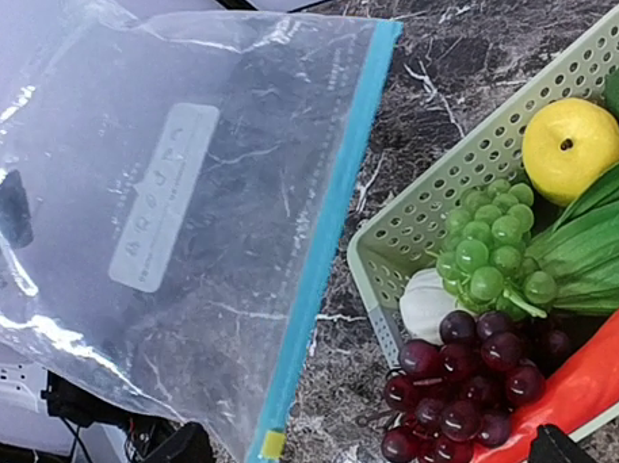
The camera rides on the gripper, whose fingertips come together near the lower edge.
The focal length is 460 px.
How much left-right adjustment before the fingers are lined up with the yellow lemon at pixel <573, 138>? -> Right 13.3 centimetres.
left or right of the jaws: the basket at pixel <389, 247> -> Right.
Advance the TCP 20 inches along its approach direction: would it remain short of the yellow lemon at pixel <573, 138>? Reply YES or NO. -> NO.
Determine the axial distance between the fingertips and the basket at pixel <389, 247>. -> Roughly 26.1 centimetres.
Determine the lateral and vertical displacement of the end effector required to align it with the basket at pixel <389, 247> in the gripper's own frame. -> Right 1.4 centimetres, then down 9.3 centimetres.
